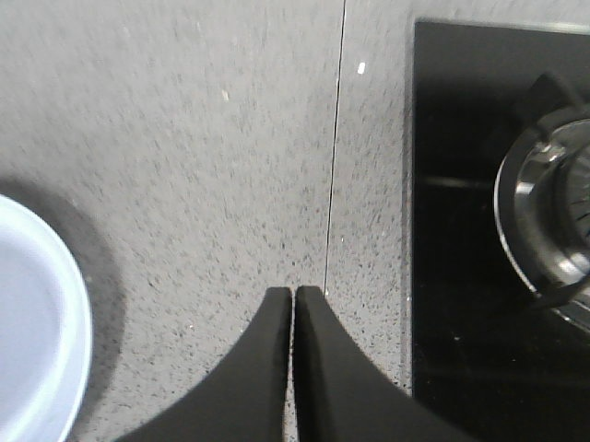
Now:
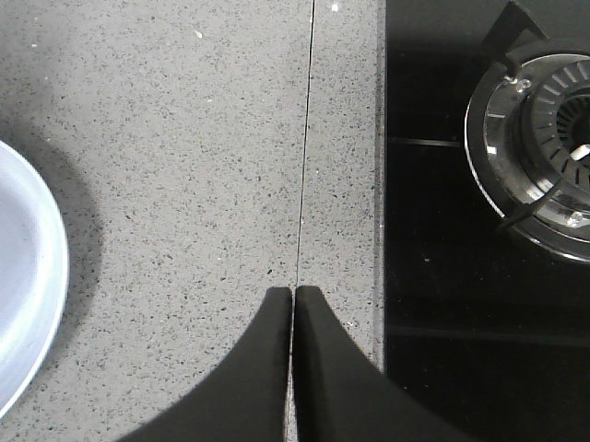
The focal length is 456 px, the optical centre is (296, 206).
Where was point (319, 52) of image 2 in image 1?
[345, 114]
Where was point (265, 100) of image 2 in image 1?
[290, 164]
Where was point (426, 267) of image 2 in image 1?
[456, 346]
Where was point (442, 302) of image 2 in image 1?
[471, 384]
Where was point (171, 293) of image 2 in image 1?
[193, 367]
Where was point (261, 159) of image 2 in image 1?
[285, 226]
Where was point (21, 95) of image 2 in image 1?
[49, 157]
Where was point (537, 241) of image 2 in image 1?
[573, 321]
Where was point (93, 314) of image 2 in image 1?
[114, 387]
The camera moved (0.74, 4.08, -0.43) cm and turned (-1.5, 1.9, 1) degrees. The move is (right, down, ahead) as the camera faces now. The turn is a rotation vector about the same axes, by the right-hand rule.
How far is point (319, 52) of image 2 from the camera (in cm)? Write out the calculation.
Same point in image 1: (345, 114)
Lens distortion: small
Corrected for the turn = (345, 114) rotated by (1.5, -1.9, -1) degrees = (328, 101)
Shift in y = 101 - 52 = 49 px
Pixels from centre = 101 - 206 = -105 px
Depth = (focal length · move down - pixels from centre · move ahead) / shift = (456 · 4.08 - (-105) · (-0.43)) / 49 = (1860.48 - 45.15) / 49 = 1815.33 / 49 = 37.0 cm
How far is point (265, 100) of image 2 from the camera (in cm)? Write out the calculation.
Same point in image 1: (290, 164)
Lens distortion: small
Corrected for the turn = (290, 164) rotated by (1.5, -1.9, -1) degrees = (274, 152)
Shift in y = 152 - 100 = 52 px
Pixels from centre = 152 - 206 = -54 px
Depth = (focal length · move down - pixels from centre · move ahead) / shift = (456 · 4.08 - (-54) · (-0.43)) / 52 = (1860.48 - 23.22) / 52 = 1837.26 / 52 = 35.3 cm
